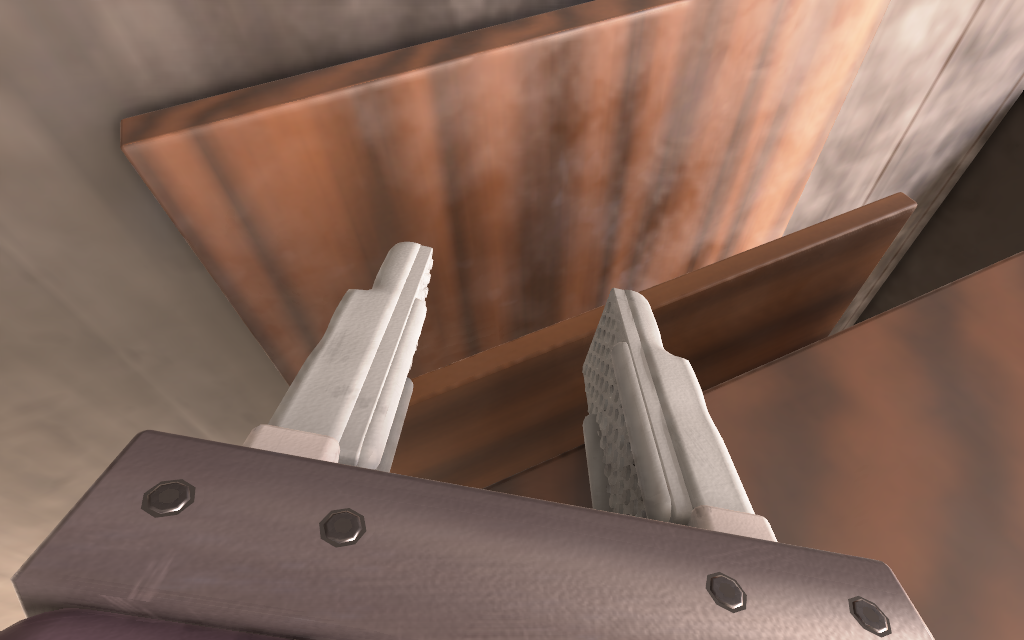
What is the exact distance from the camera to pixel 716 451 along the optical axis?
0.323 ft

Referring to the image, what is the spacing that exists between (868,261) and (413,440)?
0.261m

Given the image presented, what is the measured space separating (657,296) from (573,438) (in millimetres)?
107

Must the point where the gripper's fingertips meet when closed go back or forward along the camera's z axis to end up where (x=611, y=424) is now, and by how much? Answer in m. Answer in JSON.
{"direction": "back", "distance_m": 0.030}

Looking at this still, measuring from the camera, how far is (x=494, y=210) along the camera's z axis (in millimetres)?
349

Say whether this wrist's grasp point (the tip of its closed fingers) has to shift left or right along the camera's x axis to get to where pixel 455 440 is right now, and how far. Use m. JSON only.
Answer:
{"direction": "left", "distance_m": 0.027}

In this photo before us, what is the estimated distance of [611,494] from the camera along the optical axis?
4.52 inches

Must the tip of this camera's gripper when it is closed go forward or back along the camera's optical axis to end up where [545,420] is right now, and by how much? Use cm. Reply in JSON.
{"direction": "forward", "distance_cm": 12.9}

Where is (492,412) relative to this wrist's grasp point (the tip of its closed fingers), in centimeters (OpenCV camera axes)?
(-0.9, 4.5, 10.0)

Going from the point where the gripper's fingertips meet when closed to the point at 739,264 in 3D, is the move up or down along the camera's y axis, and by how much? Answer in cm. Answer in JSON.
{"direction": "up", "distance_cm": 2.3}

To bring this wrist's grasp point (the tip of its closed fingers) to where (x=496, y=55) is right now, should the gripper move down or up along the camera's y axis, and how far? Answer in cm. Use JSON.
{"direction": "up", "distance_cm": 12.9}

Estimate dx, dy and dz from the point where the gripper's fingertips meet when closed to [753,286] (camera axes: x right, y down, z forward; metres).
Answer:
(0.117, -0.014, 0.115)

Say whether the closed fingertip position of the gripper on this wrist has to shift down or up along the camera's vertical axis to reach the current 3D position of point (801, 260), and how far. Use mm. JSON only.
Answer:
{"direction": "up", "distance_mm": 26}

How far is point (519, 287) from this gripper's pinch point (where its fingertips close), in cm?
26.3

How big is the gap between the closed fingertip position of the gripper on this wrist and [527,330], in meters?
0.309

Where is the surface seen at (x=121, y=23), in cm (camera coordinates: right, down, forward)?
(-16.7, -12.7, 23.6)

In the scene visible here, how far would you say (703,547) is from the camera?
2.64 inches

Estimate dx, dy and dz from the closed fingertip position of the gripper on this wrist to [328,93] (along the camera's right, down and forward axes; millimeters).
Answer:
(-85, -102, 102)

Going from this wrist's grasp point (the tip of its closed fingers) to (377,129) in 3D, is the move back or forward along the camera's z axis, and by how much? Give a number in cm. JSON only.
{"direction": "forward", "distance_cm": 12.4}
